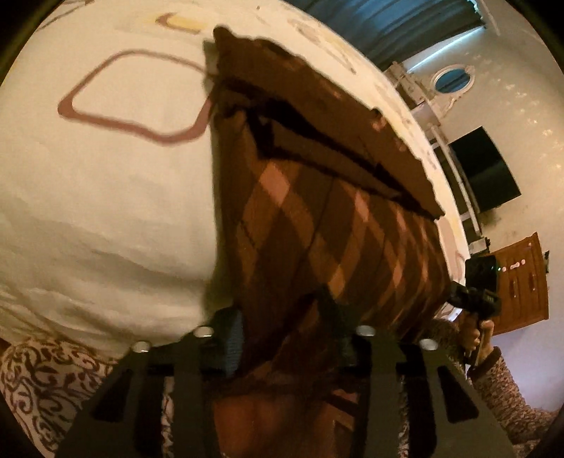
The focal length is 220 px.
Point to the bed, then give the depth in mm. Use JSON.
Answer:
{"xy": [106, 211], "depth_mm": 74}

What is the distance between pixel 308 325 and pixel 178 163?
0.378ft

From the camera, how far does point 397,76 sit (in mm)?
2070

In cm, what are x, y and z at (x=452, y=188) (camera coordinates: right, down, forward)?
(165.9, -45.1, 159.6)

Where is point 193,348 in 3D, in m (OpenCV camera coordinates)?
(-0.032, 0.040, 0.063)

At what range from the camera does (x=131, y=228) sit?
0.08 metres

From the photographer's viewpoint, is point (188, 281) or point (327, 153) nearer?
point (188, 281)

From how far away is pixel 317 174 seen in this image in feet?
0.50

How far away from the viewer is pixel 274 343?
0.350 feet

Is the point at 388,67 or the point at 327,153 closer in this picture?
the point at 327,153

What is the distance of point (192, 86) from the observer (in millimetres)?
119

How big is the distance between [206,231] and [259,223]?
0.03 metres

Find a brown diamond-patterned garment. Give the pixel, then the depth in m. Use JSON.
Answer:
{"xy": [317, 197], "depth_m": 0.142}

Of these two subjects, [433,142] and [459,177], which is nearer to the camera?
[459,177]

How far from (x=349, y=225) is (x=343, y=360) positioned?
0.347ft

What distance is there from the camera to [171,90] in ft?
0.35

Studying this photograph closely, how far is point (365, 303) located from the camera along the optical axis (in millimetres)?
152

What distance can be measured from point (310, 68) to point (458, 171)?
7.165 feet

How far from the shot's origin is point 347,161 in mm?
181
